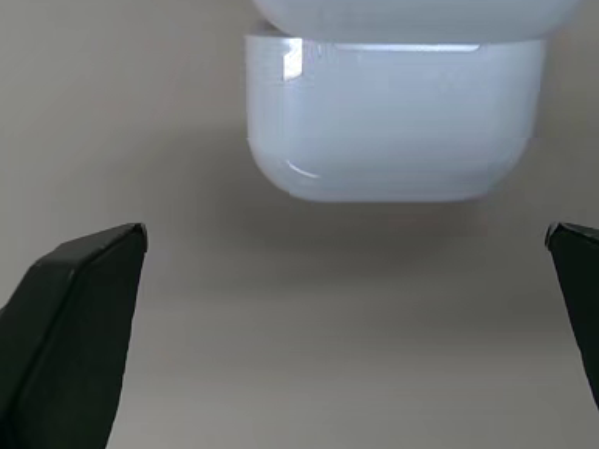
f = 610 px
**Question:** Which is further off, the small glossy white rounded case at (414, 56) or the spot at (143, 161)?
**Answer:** the spot at (143, 161)

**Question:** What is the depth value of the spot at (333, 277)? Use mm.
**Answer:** 110 mm

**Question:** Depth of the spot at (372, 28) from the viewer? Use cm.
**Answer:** 8.4 cm

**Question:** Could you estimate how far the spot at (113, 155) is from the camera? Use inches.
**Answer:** 4.3 in

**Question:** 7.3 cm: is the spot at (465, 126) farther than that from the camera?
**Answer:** yes

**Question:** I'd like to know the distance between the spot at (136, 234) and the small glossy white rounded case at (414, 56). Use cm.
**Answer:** 4.9 cm

